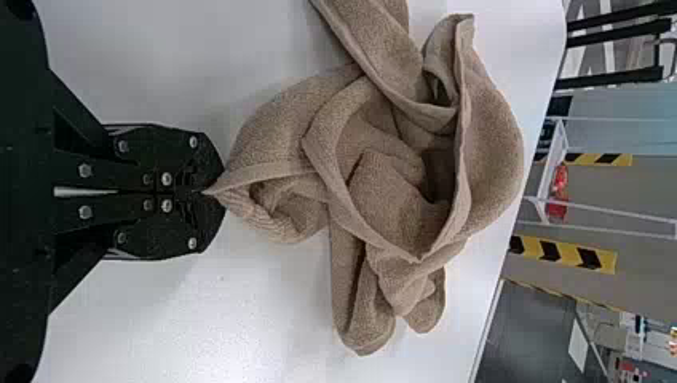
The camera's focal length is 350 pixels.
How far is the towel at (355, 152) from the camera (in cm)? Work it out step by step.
Actual size ≈ 17.7 cm
Endpoints: (267, 104), (486, 224)
Apparent size = √((486 − 267)² + (224 − 104)²) = 250 px
Distance from the camera = focal length × actual size ÷ apparent size = 350 × 17.7 ÷ 250 = 24.8 cm
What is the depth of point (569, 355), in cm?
536.8
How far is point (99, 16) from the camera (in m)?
0.159
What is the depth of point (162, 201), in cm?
15.1
